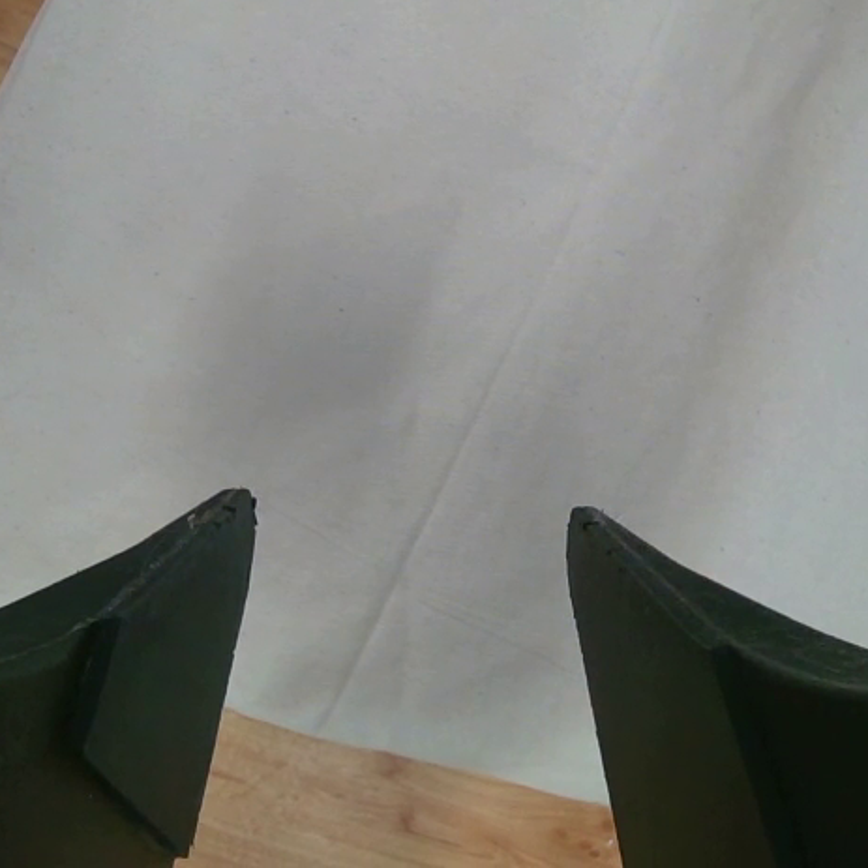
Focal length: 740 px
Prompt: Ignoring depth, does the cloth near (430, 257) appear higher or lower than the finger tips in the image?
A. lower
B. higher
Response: B

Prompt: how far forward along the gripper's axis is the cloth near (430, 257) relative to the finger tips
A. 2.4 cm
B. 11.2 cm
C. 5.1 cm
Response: B

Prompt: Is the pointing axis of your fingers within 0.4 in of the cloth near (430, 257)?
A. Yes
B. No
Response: B

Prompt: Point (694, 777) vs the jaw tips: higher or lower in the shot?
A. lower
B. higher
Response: A

